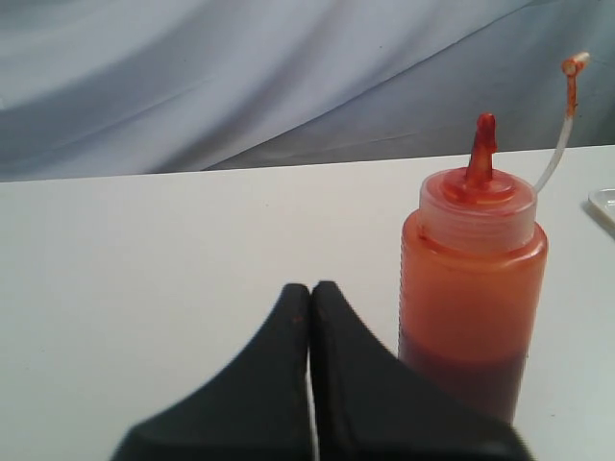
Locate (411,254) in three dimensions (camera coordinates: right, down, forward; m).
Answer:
(0.051, 0.022, 0.227)

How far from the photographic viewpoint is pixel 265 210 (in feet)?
1.824

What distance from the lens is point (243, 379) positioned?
0.244 ft

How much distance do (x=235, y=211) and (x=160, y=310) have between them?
0.569 feet

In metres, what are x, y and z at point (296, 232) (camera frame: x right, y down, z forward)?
(-0.010, 0.025, 0.509)

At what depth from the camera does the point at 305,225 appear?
521mm

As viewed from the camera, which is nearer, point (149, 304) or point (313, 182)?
point (149, 304)

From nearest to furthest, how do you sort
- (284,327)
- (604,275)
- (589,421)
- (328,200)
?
(284,327) < (589,421) < (604,275) < (328,200)

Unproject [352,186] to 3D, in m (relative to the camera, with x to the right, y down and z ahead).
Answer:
(0.058, -0.028, 0.591)

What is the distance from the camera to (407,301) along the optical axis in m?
0.243

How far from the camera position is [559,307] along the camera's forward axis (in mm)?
382

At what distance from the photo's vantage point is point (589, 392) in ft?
1.030

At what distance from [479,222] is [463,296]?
3.6 centimetres

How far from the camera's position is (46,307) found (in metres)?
0.432

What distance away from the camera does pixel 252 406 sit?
6.6cm

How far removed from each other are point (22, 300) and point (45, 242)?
104mm

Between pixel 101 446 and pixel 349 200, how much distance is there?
354 millimetres

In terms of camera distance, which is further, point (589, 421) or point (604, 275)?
point (604, 275)

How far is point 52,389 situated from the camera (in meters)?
0.349

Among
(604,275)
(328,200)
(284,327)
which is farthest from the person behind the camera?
(328,200)

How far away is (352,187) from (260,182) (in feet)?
0.402

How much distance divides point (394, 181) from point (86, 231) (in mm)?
371
